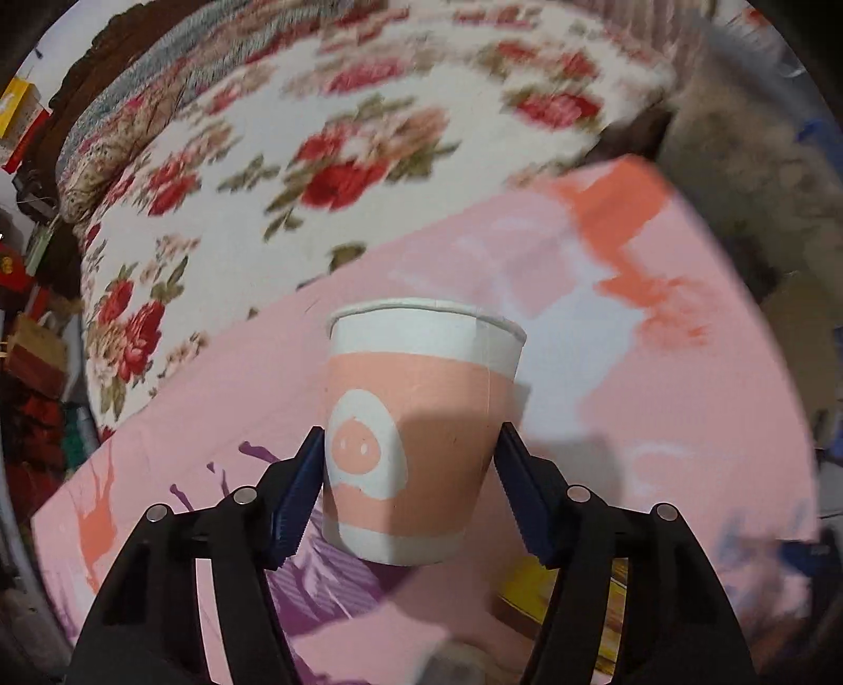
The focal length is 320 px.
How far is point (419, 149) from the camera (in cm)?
32.9
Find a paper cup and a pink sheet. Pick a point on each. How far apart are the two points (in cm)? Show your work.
Paper cup: pixel (417, 438), depth ≈ 9.3 cm
Pink sheet: pixel (659, 422), depth ≈ 15.8 cm
Gap in the image plane ≈ 15.5 cm
Depth gap = 15.8 - 9.3 = 6.5 cm
Distance = √(gap in the image plane² + depth gap²) = √(15.5² + 6.5²) = 16.8 cm
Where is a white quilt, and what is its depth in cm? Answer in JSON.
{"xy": [316, 158], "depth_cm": 35.5}
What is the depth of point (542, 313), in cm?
19.1
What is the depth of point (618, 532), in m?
0.06
